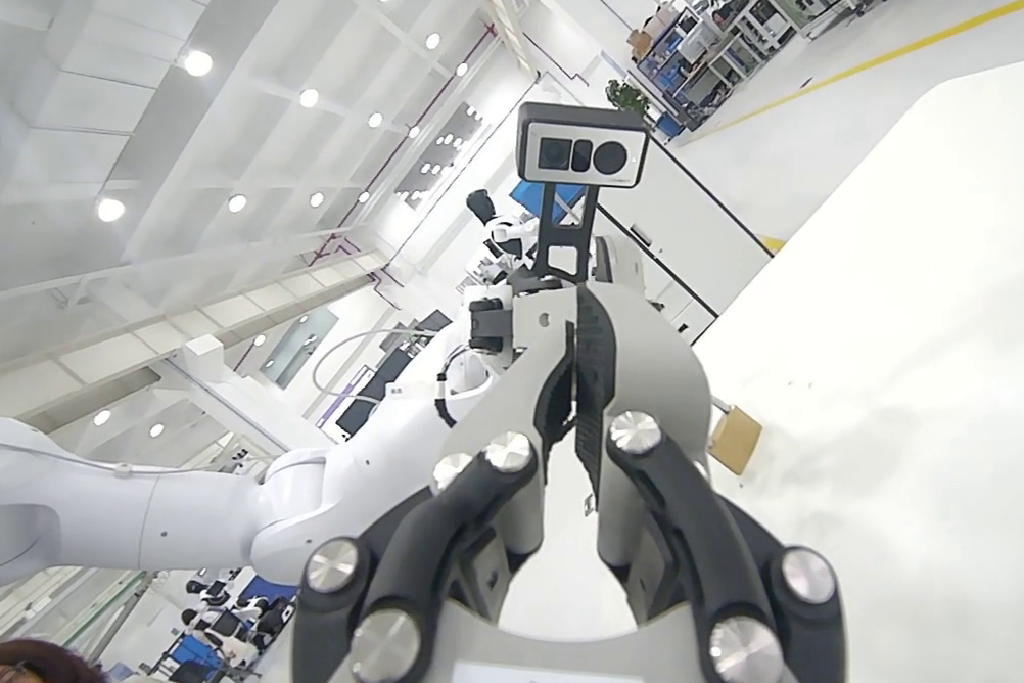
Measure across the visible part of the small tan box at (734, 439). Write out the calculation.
Physical size ≈ 4.6 cm
Edge pixels: (723, 464), (746, 414)
Size in the image = √((746 - 723)² + (464 - 414)²) = 55 px
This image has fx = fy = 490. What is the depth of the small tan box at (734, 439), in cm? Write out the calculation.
Distance = focal length · physical size / size in the image = 490 · 4.6 / 55 = 41.0 cm
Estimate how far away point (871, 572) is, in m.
0.241
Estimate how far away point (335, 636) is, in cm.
6.9
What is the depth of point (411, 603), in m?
0.068
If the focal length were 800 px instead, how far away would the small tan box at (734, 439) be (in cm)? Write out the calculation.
Distance = focal length · physical size / size in the image = 800 · 4.6 / 55 = 66.9 cm
